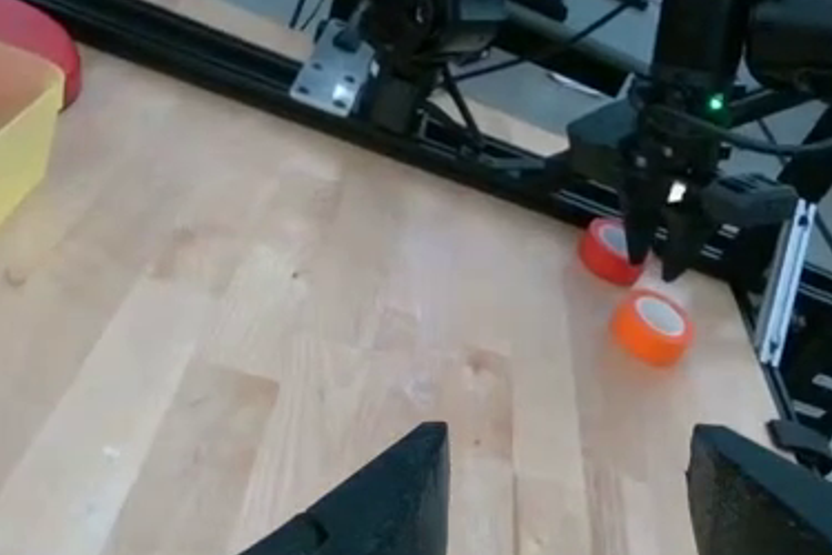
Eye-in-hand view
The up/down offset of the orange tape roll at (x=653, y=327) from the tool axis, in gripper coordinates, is 135 mm down.
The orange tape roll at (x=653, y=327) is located 447 mm from the end effector's fingertips.
